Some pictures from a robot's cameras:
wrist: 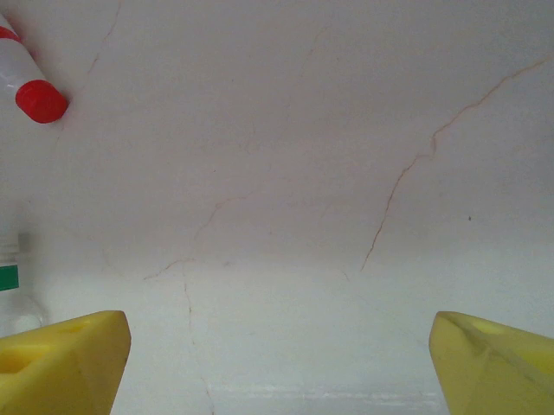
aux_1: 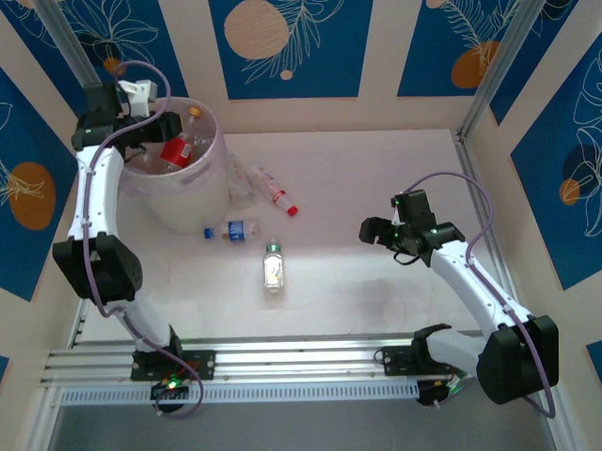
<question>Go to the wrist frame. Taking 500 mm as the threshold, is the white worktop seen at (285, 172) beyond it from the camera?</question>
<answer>no</answer>
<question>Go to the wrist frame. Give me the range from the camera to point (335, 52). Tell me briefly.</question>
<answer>The camera is 209 mm from point (335, 52).</answer>
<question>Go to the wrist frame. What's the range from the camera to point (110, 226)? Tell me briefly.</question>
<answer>Around 264 mm.</answer>
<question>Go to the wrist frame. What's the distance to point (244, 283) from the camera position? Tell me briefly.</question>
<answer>Around 224 mm.</answer>
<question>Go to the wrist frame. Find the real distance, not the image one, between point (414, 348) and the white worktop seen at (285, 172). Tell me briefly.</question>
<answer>Close to 127 mm.</answer>
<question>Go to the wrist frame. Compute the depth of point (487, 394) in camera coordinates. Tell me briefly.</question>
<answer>Depth: 71 mm.</answer>
